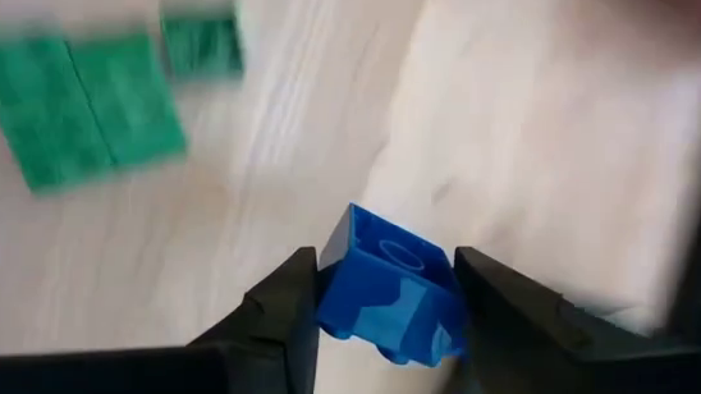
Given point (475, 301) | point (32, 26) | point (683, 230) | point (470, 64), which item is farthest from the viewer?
point (683, 230)

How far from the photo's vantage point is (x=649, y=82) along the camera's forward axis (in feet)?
1.063

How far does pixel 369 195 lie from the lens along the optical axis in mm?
244

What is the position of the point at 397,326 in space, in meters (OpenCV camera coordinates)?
(0.010, 0.029, 0.091)

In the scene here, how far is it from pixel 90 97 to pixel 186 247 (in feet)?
0.269

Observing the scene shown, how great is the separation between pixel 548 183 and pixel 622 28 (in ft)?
0.436

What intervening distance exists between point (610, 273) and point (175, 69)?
34.9cm

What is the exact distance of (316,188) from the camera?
23.2cm

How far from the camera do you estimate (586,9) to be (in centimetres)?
28.9

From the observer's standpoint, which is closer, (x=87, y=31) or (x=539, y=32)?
(x=87, y=31)

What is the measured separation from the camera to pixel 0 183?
177 millimetres

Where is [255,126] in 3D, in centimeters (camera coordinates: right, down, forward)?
(-5.0, -3.7, 21.5)

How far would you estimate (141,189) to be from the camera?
19.9 centimetres

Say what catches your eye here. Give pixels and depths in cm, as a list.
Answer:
- small blue brick [388,298]: 9.0 cm

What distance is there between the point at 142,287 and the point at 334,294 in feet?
0.508

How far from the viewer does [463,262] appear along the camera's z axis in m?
0.094

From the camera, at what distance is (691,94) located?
1.135ft

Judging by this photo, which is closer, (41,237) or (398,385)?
(41,237)
